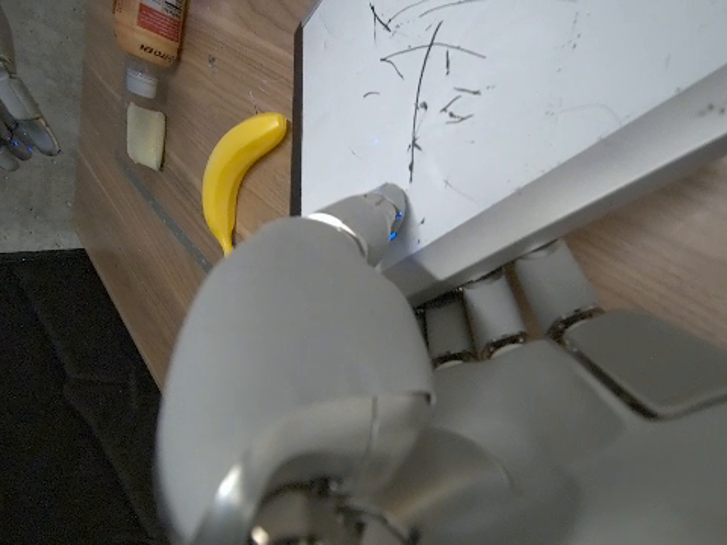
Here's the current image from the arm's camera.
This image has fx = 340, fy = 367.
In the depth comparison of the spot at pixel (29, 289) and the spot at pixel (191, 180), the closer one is the spot at pixel (191, 180).
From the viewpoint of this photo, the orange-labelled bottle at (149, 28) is 443 mm away.
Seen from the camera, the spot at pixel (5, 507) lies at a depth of 425 mm.
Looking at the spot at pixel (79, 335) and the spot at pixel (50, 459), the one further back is the spot at pixel (79, 335).
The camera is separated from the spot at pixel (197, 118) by 461 mm.
